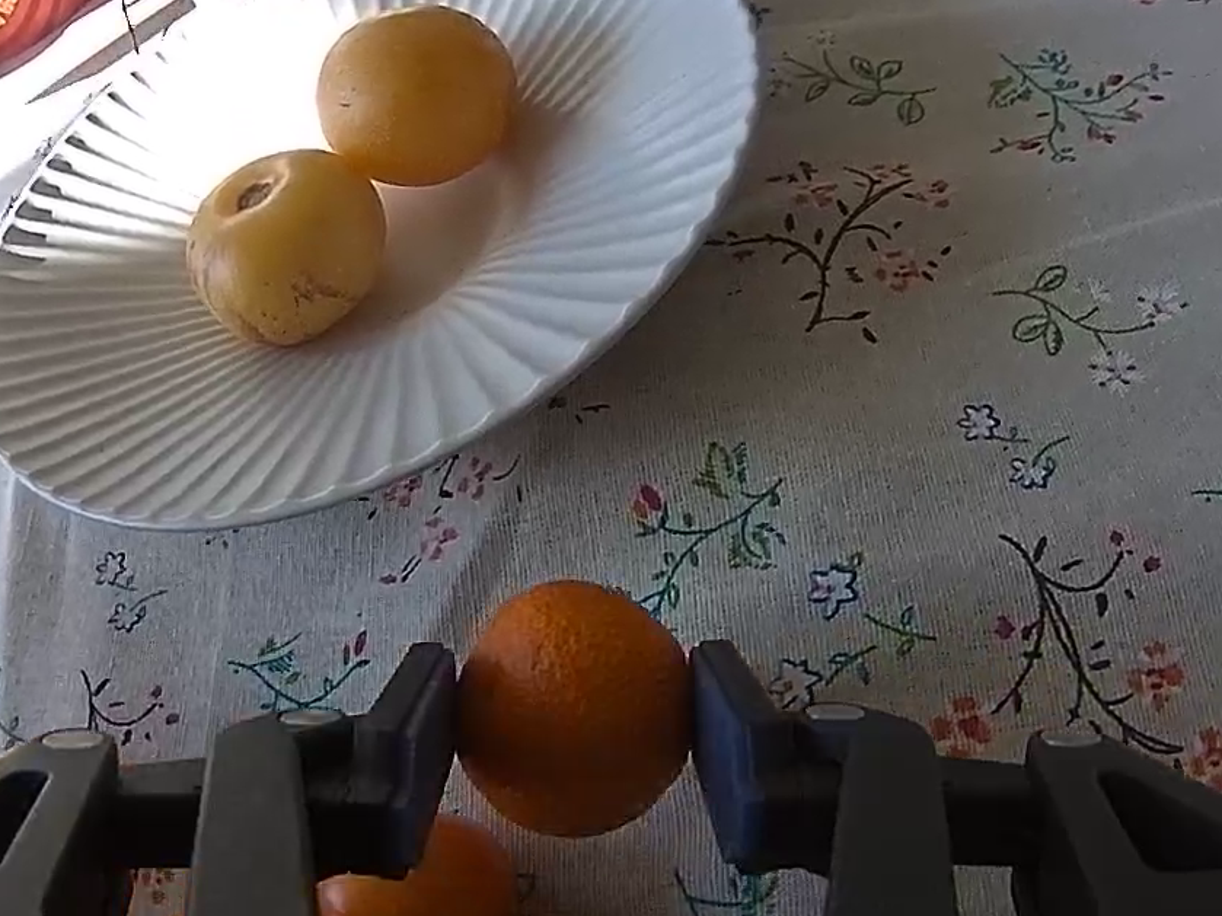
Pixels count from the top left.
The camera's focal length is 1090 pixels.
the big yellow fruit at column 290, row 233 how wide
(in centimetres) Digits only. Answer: 4.7
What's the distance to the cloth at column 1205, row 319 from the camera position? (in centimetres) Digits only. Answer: 19.4
